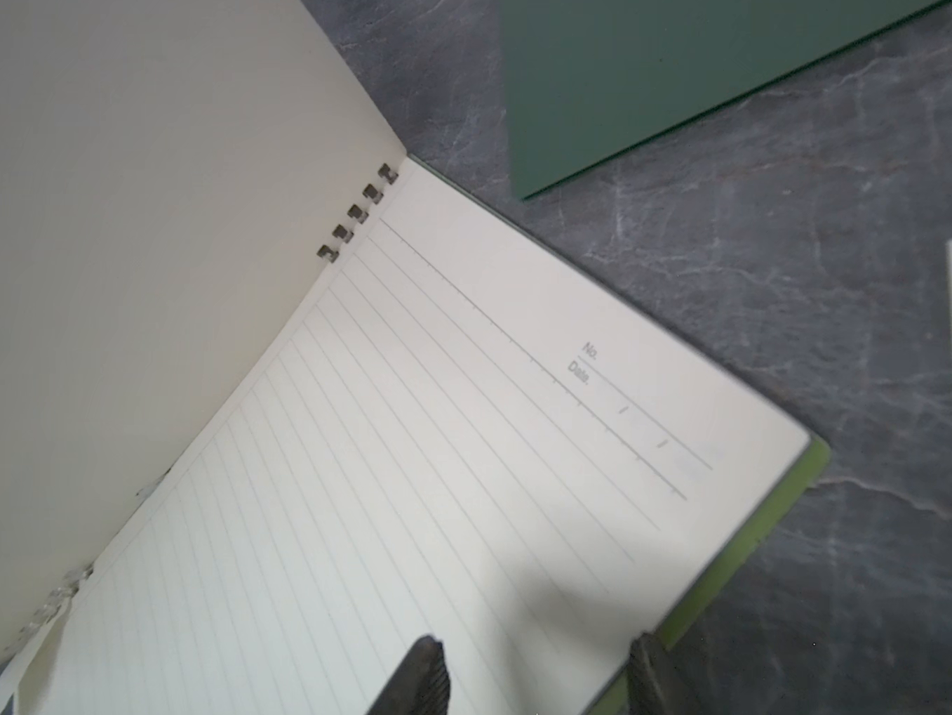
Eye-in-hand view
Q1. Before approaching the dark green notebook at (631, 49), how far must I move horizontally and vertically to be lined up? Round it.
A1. Adjust 3 cm to the right and 11 cm up.

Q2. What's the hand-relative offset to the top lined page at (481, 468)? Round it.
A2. 2 cm to the left, 1 cm up and 4 cm forward in the gripper frame.

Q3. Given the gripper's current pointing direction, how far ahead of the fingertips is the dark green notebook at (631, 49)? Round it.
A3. 13 cm forward.

